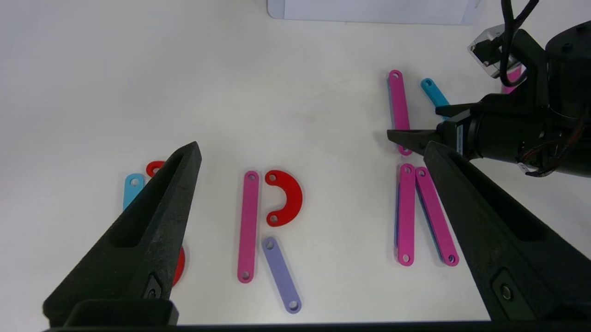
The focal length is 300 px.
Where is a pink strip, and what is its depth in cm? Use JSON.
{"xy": [247, 249], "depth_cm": 33.8}
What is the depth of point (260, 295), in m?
0.332
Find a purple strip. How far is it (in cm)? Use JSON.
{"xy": [280, 271], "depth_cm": 33.8}
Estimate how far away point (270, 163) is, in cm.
38.0
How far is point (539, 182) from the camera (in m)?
0.430
